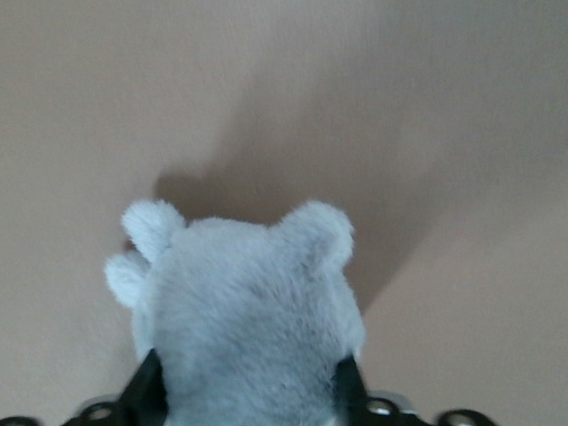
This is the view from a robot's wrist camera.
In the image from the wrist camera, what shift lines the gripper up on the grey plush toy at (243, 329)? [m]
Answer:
0.000 m left / 0.025 m up.
